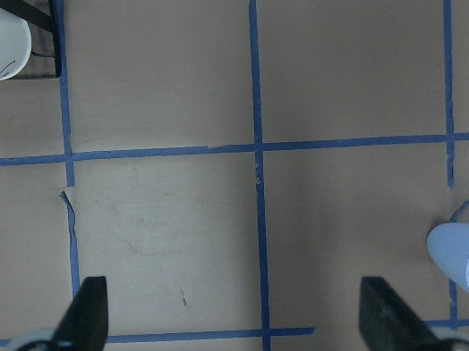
The horizontal offset in the image from the tool tip to the blue cup is 272 millimeters to the right.
Moving straight along its axis, the tool tip reaches the level of the blue cup after 292 millimeters.
